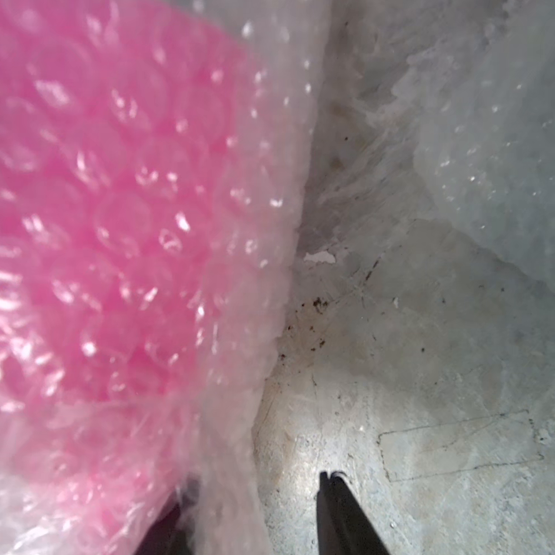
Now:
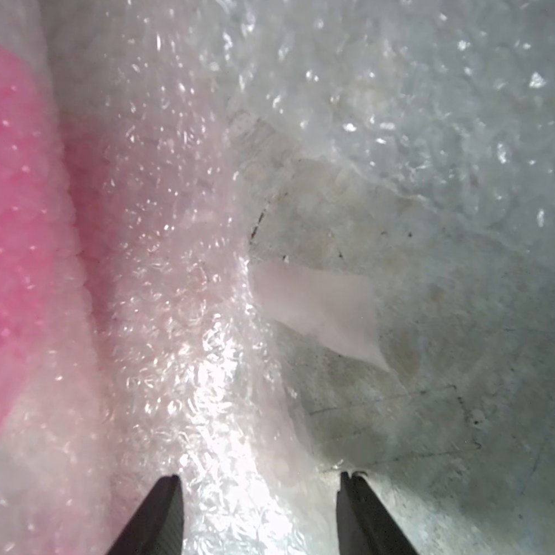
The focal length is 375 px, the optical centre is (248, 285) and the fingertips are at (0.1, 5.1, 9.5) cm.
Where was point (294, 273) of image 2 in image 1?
[401, 313]
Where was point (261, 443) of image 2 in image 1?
[364, 452]
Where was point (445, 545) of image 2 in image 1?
[509, 535]
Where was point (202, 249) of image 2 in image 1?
[320, 285]
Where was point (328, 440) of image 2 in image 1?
[419, 453]
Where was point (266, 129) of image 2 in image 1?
[388, 189]
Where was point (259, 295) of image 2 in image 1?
[369, 328]
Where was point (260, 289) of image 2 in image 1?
[370, 323]
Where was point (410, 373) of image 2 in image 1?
[493, 399]
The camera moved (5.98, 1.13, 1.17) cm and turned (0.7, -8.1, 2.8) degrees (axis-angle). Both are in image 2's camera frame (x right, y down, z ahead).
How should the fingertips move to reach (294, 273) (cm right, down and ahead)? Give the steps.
Match in image 1: (401, 313)
Lens distortion: small
Corrected for the turn = (401, 313) rotated by (-0.7, 8.1, -2.8) degrees = (469, 310)
Shift in x = 469 − 294 = 175 px
Pixels from centre = 469 − 248 = 221 px
Depth = (focal length × move right − pixels from centre × move ahead) / shift = (375 × 5.98 − 221 × 1.17) / 175 = (2242.5 − 258.57) / 175 = 1983.93 / 175 = 11.3 cm
Right of the camera = (x − centre x) × depth / focal length = (294 − 248) × 11.3 / 375 = 1.4 cm
Down from the camera = (y − centre y) × depth / focal length = (273 − 285) × 11.3 / 375 = -0.4 cm
Offset = (right, down, depth) − fingertips = (1.4, -0.4, 11.3) − (0.1, 5.1, 9.5) = (1.3, -5.5, 1.8) cm
If I closed now, would that point be between the fingertips? no
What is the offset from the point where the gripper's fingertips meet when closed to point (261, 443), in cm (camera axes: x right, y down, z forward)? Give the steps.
Match in image 1: (364, 452)
Lens distortion: small
Corrected for the turn = (364, 452) rotated by (-0.7, 8.1, -2.8) degrees = (435, 460)
Shift in x = 435 − 261 = 174 px
Pixels from centre = 435 − 248 = 187 px
Depth = (focal length × move right − pixels from centre × move ahead) / shift = (375 × 5.98 − 187 × 1.17) / 174 = (2242.5 − 218.79) / 174 = 2023.71 / 174 = 11.6 cm
Right of the camera ≈ 0.4 cm
Down from the camera ≈ 4.6 cm
Offset = (right, down, depth) − fingertips = (0.4, 4.6, 11.6) − (0.1, 5.1, 9.5) = (0.3, -0.5, 2.1) cm
If I closed now, would that point be between the fingertips? no
